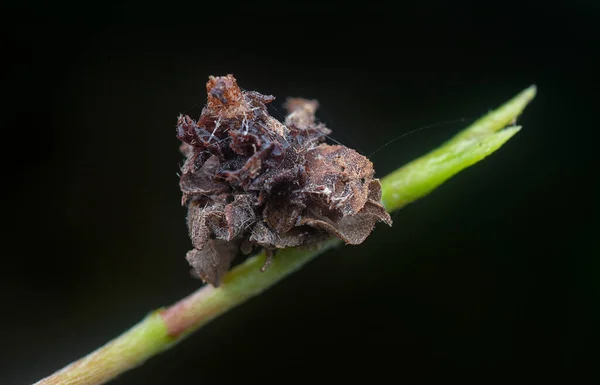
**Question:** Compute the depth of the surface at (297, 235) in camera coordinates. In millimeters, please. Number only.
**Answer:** 39

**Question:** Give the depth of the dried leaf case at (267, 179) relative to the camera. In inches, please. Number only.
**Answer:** 1.5

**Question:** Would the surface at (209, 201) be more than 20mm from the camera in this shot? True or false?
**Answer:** True.

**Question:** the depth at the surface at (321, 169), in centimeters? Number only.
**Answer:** 3.9

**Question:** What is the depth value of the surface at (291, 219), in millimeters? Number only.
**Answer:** 38

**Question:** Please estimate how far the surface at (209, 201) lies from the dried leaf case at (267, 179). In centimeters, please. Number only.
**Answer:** 0.4

